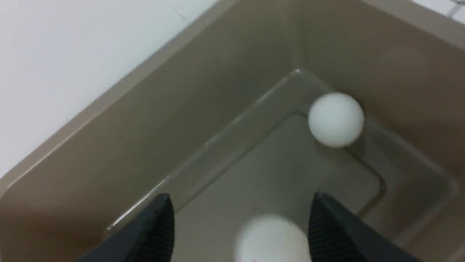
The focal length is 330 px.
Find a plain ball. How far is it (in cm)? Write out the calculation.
Pixel: (336, 118)
Edge pixels: (308, 119), (364, 119)
Span in pixels = 364 - 308 = 56 px
Physical span: about 4.2 cm
Depth = focal length * physical span / span in pixels = 330 * 4.2 / 56 = 24.8 cm
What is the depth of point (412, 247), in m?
0.214
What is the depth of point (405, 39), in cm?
20.1
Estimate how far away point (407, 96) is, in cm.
22.3
